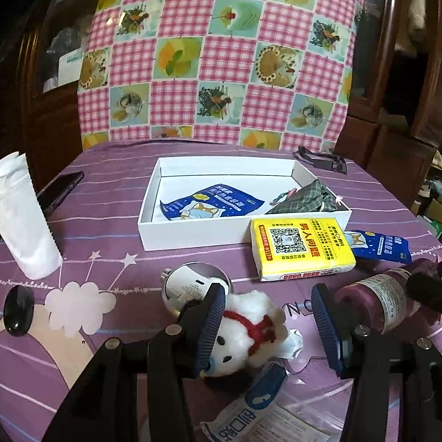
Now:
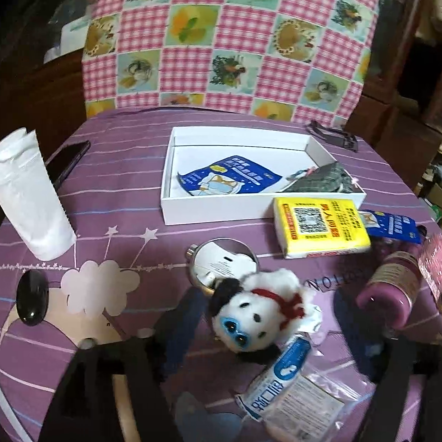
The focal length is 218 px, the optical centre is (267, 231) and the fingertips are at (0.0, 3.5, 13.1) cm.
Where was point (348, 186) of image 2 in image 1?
[331, 204]
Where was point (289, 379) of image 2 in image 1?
[262, 408]
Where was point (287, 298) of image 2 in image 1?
[256, 320]
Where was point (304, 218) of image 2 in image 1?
[281, 239]
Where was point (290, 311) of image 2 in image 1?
[259, 335]
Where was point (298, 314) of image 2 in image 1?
[268, 337]
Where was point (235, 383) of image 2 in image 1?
[203, 411]
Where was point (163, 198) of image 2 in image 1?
[140, 223]
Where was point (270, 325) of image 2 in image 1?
[236, 349]
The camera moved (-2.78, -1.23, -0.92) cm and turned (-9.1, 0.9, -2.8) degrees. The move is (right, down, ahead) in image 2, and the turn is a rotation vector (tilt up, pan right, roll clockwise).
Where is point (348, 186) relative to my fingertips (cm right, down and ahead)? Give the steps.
Match in image 1: (331, 204)
Lens distortion: too large to triangulate
Depth by eye ≈ 27.3 cm
Right of the camera ≈ 10.9 cm
Down from the camera ≈ -6.1 cm
Offset = (right, down, depth) - fingertips = (10.9, -6.1, 27.3) - (0.0, 3.5, 13.1) = (10.9, -9.6, 14.2) cm
Is that point where the fingertips would close? no
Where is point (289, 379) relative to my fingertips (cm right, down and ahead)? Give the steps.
Match in image 1: (262, 408)
Lens distortion: too large to triangulate
Depth by eye ≈ 14.1 cm
Right of the camera ≈ 1.7 cm
Down from the camera ≈ 11.5 cm
Offset = (right, down, depth) - fingertips = (1.7, 11.5, 14.1) - (0.0, 3.5, 13.1) = (1.7, 8.0, 1.0) cm
Is that point where the fingertips would close? no
